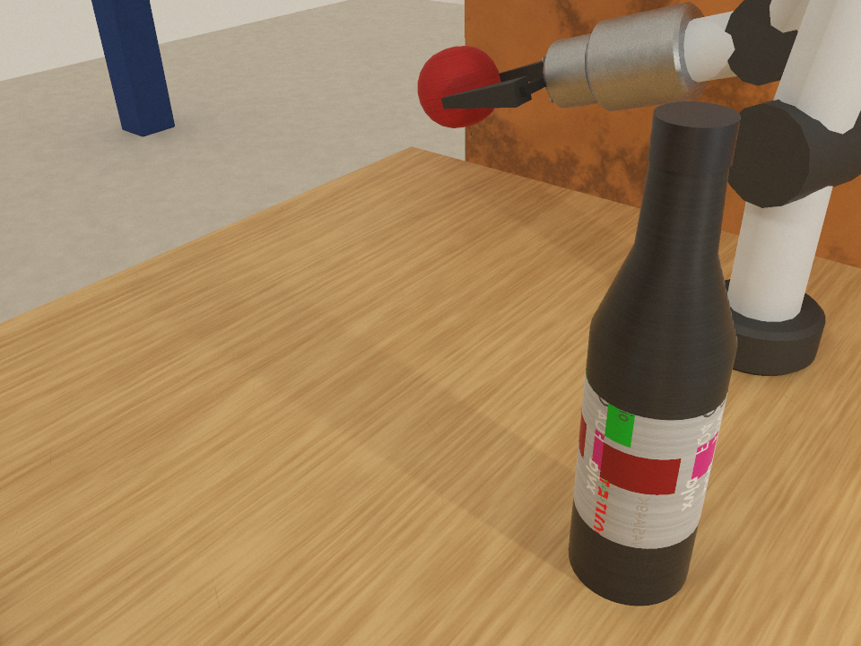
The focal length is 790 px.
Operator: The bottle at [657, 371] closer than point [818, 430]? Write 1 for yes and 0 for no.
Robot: 1
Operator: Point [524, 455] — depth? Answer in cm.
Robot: 47.4 cm
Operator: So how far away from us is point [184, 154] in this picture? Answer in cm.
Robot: 324.5 cm
